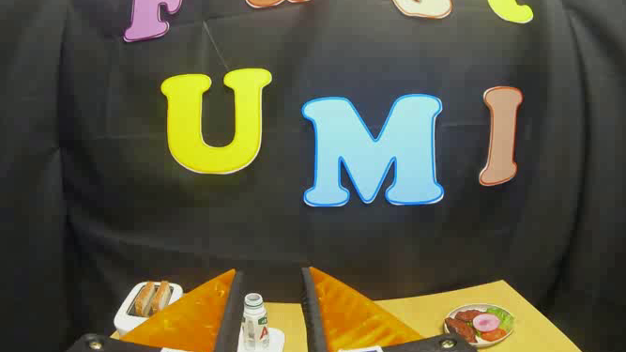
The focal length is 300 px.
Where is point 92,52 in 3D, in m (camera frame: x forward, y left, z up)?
(0.677, 0.682, 0.429)

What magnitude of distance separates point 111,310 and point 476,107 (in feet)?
4.519

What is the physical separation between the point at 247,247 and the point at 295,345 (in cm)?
32.3

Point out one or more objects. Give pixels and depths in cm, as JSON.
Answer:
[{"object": "white coaster", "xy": [269, 346], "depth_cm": 59.3}, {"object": "white toaster", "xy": [145, 304], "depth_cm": 49.5}]

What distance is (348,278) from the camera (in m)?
0.781

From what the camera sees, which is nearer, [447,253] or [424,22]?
[424,22]

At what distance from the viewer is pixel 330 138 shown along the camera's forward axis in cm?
70.8

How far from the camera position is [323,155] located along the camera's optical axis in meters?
0.714

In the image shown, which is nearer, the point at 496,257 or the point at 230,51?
the point at 230,51

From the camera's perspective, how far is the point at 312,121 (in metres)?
0.705

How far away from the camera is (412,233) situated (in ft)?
2.494

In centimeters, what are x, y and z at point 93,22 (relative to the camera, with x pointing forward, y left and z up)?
(66.0, 70.8, 56.1)

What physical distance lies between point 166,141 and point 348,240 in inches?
21.88

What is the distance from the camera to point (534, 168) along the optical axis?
739mm

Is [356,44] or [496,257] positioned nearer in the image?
[356,44]

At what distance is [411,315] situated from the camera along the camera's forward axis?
2.432 ft

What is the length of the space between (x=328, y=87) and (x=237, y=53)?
25.2 centimetres

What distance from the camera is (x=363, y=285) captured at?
789mm
